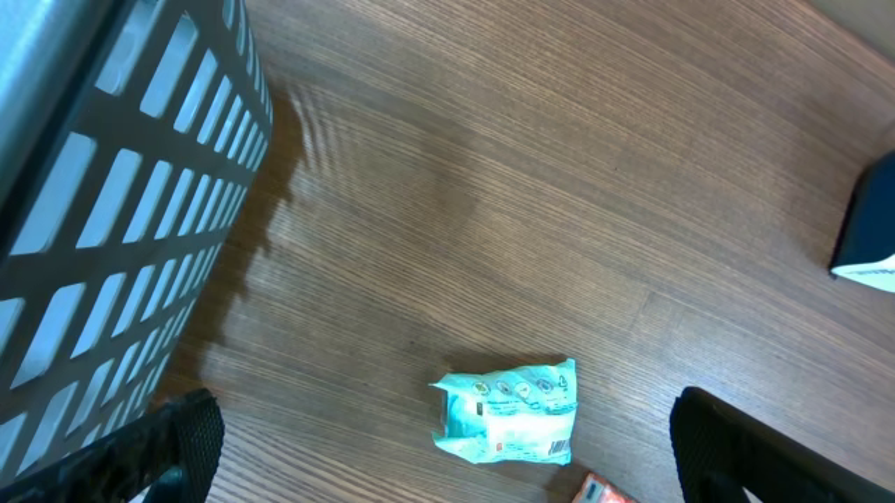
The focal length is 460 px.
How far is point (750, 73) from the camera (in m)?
0.377
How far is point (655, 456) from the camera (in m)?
0.377
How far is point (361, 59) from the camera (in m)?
0.327
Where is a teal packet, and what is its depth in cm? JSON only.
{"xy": [511, 407], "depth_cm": 31.8}
